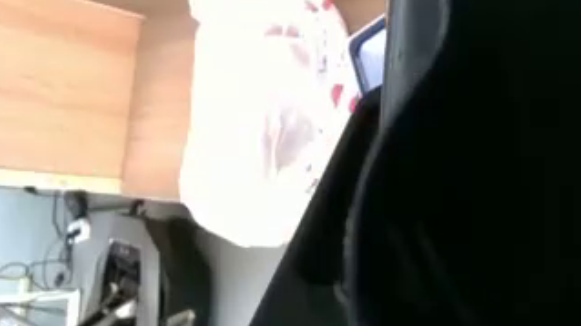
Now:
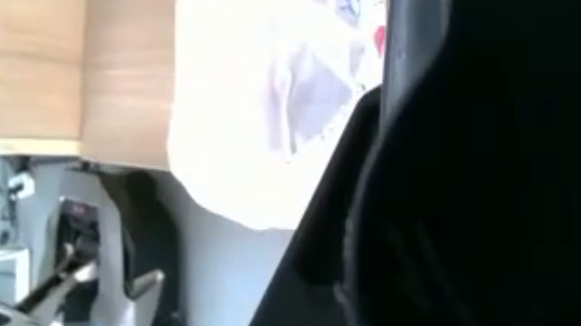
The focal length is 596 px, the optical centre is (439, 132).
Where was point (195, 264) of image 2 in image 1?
[225, 307]
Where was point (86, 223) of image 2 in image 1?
[130, 263]
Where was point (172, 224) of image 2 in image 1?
[206, 269]
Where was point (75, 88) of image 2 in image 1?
[120, 135]
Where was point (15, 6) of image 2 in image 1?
[78, 67]
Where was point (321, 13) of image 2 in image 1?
[305, 74]
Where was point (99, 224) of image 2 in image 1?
[140, 265]
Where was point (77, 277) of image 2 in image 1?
[118, 314]
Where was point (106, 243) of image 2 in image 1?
[145, 281]
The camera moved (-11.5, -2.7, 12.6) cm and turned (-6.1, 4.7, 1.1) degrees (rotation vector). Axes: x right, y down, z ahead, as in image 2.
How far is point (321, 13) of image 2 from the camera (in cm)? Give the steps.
Match in image 1: (305, 74)
Lens distortion: small
Without the rotation = (305, 74) rotated by (6.1, -4.7, -1.1) degrees = (248, 10)
Disparity in x = 248 - 321 = -73 px
Pixels from centre = 248 - 439 = -191 px
Depth = (focal length * move right - pixels from centre * move ahead) / disparity = (596 * (-11.5) - (-191) * 12.6) / (-73) = (-6854 - (-2406.6)) / (-73) = -4447.4 / (-73) = 60.9 cm
